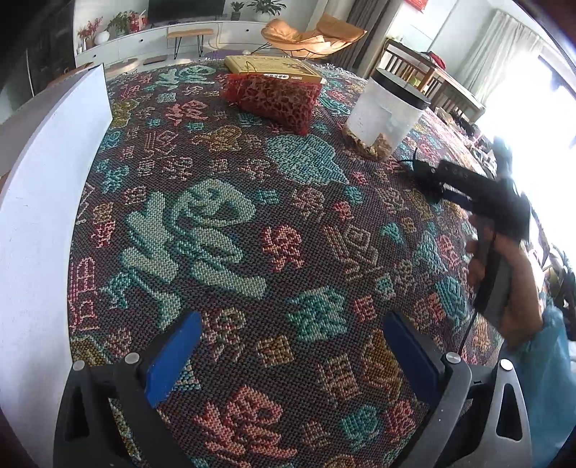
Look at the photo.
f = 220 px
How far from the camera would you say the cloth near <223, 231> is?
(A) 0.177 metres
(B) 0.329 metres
A
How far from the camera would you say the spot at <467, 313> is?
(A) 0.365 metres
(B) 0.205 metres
B
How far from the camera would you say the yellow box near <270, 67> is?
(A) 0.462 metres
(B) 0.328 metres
B
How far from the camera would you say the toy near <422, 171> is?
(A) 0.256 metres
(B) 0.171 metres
A
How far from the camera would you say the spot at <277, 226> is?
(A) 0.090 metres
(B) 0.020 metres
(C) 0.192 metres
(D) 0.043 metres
C
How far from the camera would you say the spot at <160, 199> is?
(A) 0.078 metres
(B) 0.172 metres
B
